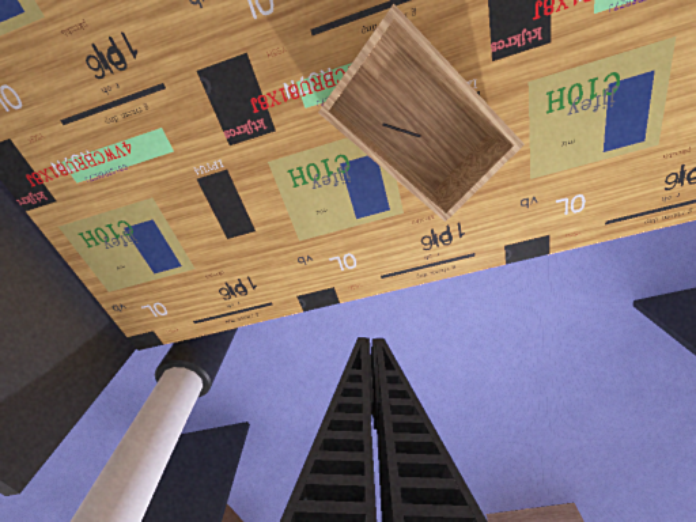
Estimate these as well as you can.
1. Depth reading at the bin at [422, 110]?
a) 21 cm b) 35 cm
b
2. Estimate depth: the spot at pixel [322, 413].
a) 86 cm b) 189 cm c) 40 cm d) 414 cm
b
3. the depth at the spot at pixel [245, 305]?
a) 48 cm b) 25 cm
a
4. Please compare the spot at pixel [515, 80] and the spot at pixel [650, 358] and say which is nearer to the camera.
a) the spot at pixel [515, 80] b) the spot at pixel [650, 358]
a
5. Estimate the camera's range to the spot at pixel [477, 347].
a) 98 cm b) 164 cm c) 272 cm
b
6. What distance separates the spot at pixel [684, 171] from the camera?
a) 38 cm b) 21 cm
a
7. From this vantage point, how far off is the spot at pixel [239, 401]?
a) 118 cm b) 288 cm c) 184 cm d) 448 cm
c
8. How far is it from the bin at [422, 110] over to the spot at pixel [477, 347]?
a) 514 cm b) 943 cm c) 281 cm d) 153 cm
d
